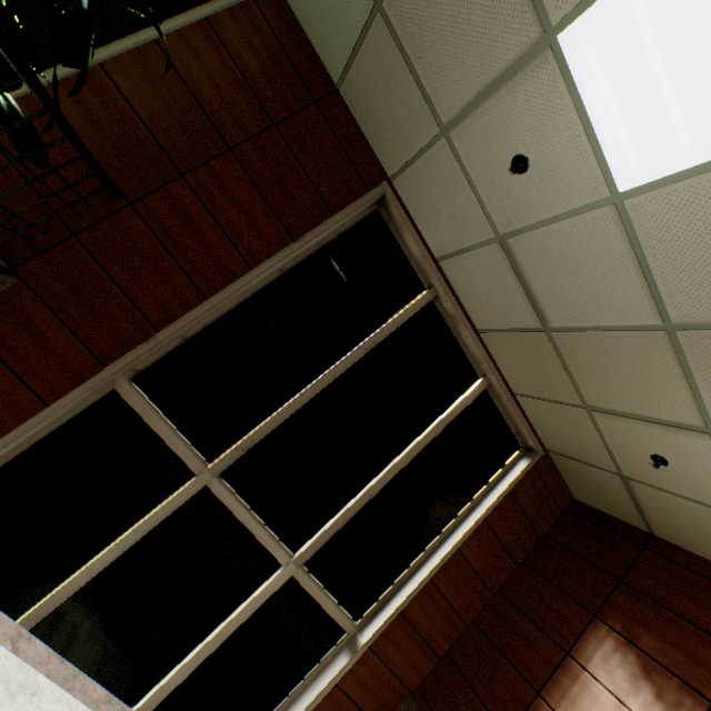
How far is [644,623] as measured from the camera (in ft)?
11.8

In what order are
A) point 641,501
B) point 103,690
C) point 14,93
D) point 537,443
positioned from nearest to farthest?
1. point 14,93
2. point 103,690
3. point 641,501
4. point 537,443

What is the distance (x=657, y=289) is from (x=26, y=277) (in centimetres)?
464

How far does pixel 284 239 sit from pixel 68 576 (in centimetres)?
360

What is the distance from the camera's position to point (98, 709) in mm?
2943

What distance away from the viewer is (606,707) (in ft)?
10.8

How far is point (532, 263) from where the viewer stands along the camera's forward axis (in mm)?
3061

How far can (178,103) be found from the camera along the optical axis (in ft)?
10.2

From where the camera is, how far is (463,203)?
3.23 meters

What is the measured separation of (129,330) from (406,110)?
120 inches

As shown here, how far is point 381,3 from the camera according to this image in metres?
2.65

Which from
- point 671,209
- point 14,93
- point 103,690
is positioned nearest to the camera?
point 671,209

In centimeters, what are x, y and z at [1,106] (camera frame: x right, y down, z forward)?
(-210, -148, 211)

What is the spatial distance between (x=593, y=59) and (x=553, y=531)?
5.23 meters

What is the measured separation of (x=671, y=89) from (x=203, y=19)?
11.8ft

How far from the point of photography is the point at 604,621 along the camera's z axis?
380cm

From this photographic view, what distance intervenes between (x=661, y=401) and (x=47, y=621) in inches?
219

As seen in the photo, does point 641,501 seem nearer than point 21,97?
No

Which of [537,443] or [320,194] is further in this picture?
[537,443]

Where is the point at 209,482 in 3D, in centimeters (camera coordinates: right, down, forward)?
(-144, 125, 350)

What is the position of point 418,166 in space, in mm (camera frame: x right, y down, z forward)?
(596, -1799, 3377)

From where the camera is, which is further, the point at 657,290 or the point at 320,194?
the point at 320,194

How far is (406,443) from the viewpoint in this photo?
4289mm
